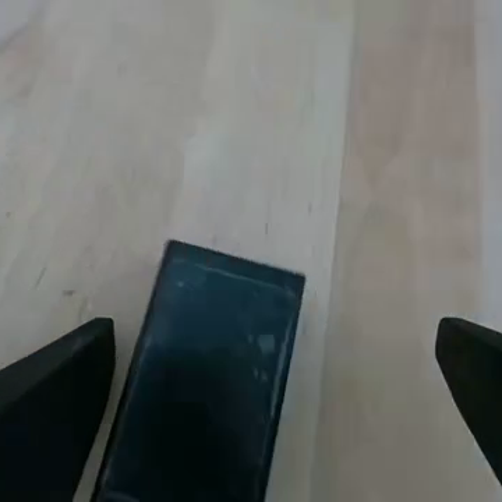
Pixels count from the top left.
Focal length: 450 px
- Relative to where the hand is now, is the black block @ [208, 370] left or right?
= left
